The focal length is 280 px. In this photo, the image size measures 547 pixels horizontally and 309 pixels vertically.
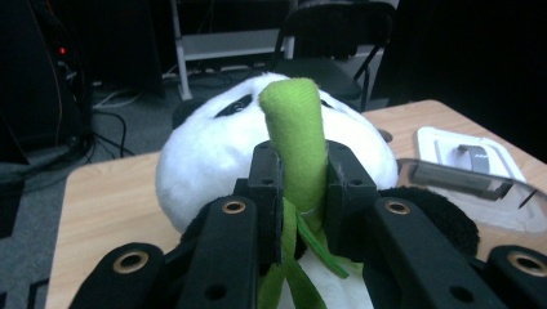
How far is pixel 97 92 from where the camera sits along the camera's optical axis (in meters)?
1.894

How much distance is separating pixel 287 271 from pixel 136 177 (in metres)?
0.417

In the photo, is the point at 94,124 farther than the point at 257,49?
No

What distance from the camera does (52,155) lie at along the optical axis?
133.5cm

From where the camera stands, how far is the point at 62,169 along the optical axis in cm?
129.3

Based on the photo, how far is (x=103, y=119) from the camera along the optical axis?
166.1 centimetres

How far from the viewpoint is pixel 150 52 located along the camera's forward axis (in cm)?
146.7

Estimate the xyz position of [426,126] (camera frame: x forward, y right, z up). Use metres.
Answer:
(0.584, 0.320, 0.059)

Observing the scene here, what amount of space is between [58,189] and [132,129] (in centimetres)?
51.9

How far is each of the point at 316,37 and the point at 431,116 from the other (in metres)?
0.508

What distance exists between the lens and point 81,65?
164.9 centimetres

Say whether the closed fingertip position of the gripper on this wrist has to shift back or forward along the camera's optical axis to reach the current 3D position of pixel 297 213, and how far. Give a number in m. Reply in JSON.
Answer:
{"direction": "back", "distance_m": 0.020}

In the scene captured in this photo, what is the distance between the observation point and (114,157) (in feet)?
4.604

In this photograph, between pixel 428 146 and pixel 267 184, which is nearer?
pixel 267 184

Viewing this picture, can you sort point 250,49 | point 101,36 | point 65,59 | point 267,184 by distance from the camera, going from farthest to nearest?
point 250,49 > point 101,36 > point 65,59 > point 267,184

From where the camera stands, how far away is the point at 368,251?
78 millimetres

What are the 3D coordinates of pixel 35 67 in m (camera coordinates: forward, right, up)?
(1.119, -0.959, 0.352)

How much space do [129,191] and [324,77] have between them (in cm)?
100.1

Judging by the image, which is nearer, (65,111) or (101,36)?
(65,111)

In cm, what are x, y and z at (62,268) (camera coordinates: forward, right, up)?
(32.1, -24.4, -13.1)

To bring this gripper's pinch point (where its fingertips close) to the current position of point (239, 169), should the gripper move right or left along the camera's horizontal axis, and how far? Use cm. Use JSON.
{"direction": "left", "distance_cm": 2.3}

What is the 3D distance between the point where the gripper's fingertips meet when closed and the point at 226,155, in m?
0.030

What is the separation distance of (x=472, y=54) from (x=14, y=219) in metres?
1.904

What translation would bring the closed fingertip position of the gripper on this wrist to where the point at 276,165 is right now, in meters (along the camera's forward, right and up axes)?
(-0.027, -0.009, 0.004)

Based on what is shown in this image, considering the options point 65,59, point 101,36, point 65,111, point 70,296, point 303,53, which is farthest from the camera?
point 303,53

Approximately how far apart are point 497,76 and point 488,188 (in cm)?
98.8

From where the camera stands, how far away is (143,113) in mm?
1723
